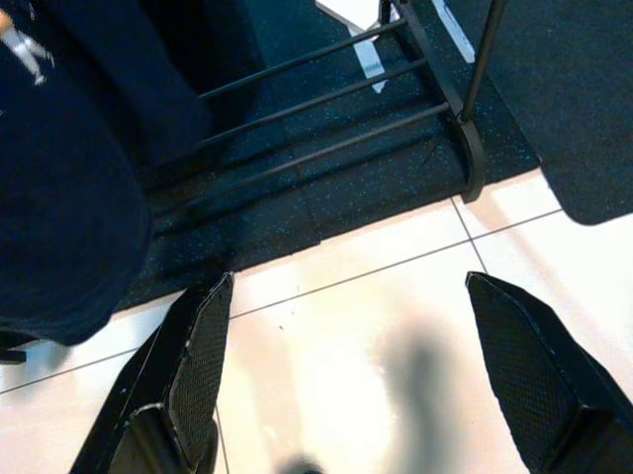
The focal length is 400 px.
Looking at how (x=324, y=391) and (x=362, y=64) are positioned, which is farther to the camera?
(x=362, y=64)

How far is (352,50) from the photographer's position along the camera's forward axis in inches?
35.77

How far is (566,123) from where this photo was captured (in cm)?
76.3

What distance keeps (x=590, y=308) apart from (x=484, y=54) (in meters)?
0.43

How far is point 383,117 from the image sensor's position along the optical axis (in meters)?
0.83

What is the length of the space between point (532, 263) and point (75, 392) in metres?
0.86

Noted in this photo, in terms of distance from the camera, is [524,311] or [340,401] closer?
[524,311]

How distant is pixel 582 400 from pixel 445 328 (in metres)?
0.65

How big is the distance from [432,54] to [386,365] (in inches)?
22.06

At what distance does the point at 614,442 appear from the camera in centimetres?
7.0

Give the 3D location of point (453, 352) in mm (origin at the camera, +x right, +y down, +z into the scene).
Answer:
(224, 198, 660)

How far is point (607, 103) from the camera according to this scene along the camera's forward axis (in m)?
0.76

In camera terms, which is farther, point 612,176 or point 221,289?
point 612,176

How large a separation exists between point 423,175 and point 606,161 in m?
0.32

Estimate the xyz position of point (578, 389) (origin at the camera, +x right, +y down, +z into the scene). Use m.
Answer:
(0.044, 0.026, 0.067)

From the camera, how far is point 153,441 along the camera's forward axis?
6.6 centimetres

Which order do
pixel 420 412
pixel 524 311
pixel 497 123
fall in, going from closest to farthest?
1. pixel 524 311
2. pixel 420 412
3. pixel 497 123

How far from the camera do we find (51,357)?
783 mm

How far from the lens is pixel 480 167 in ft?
2.23

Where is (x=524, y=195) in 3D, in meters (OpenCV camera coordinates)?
(0.378, -0.069, 0.730)

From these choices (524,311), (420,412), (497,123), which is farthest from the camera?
(497,123)

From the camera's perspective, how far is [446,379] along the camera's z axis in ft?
2.13

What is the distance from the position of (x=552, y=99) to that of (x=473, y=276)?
0.84m
